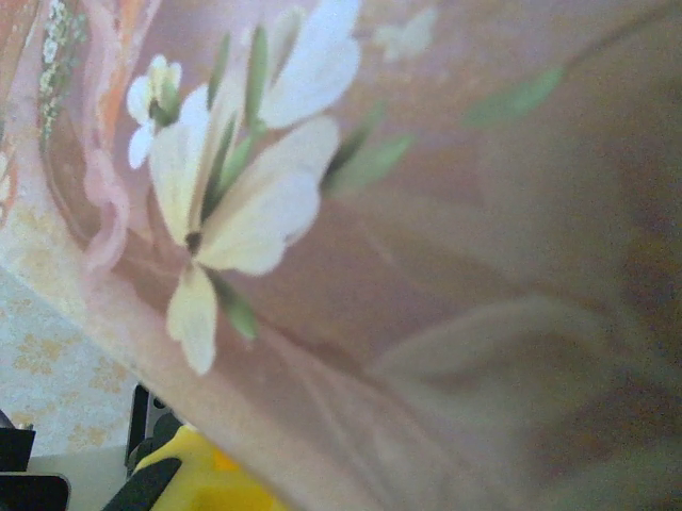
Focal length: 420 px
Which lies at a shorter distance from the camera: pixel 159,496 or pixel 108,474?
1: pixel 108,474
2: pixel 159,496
2
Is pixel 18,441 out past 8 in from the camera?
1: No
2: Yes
1
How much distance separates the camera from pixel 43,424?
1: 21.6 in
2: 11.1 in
1
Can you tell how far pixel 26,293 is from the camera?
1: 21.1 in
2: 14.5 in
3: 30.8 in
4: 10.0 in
1
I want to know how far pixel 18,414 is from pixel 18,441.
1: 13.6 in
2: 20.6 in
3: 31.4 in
2
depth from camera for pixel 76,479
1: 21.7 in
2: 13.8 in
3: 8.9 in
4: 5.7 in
4
